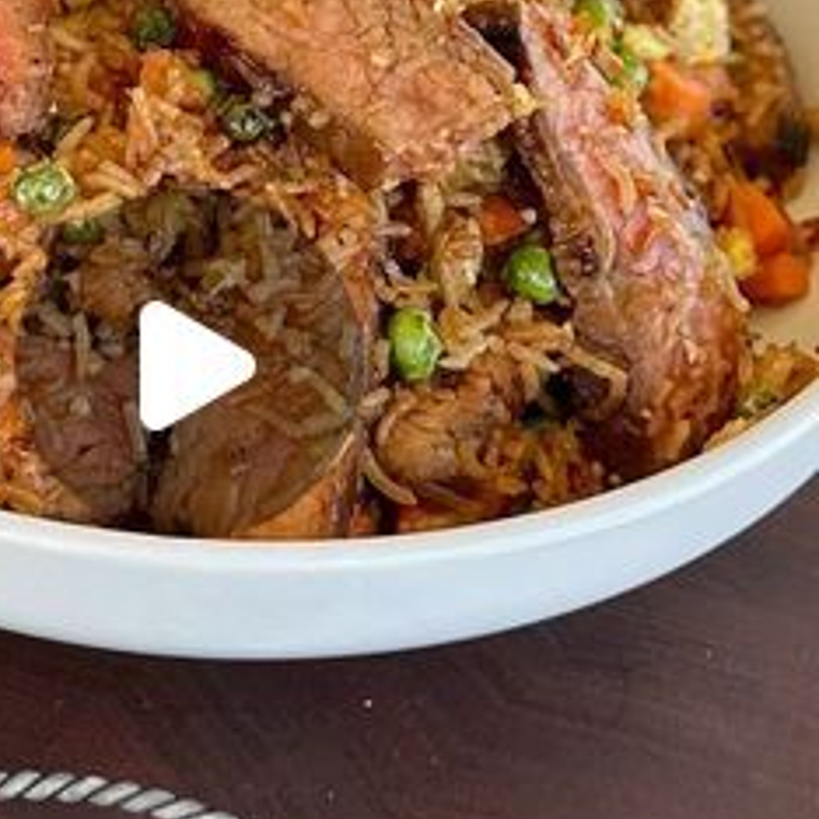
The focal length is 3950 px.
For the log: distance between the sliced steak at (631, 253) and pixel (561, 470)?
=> Approx. 35 mm
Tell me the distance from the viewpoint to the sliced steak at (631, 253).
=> Approx. 588 mm
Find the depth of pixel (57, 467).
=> Approx. 581 mm
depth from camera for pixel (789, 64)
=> Approx. 668 mm
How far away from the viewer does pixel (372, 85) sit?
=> Approx. 581 mm
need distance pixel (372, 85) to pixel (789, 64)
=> Approx. 116 mm
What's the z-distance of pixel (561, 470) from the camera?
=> Approx. 598 mm
